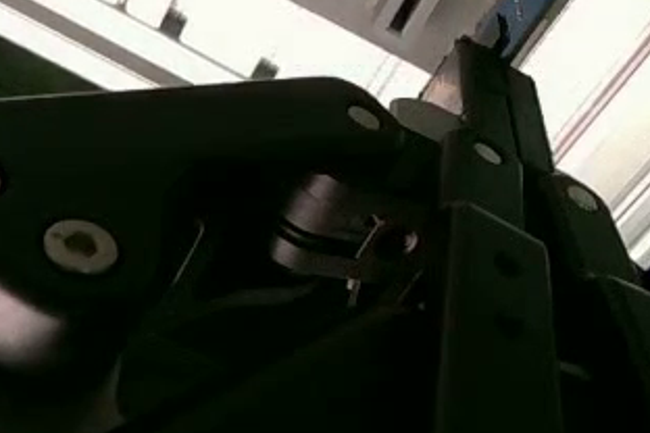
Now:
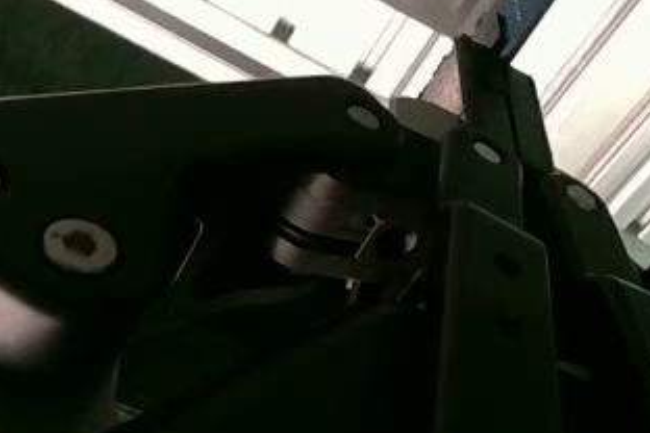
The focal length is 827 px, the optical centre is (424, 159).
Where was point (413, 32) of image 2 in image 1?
[409, 75]
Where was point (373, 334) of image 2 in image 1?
on the gripper
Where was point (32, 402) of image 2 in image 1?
on the gripper
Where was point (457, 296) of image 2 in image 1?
on the gripper
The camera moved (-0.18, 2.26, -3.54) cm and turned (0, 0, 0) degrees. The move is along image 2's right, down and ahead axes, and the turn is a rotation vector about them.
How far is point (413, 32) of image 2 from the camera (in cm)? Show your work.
In image 1: (409, 75)
Lens distortion: small
With the camera's turn undone = (409, 75) rotated by (0, 0, 0) degrees = (409, 75)
Parallax in y = 75 - 32 = 43 px
Pixels from centre = 75 - 159 = -84 px
Depth = (focal length * move down - pixels from centre * move ahead) / parallax = (827 * 2.26 - (-84) * (-3.54)) / 43 = (1869.02 - 297.36) / 43 = 1571.66 / 43 = 36.6 cm
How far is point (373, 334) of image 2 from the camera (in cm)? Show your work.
In image 1: it moves with the camera, so can't triangulate
Depth by eye: about 8.4 cm
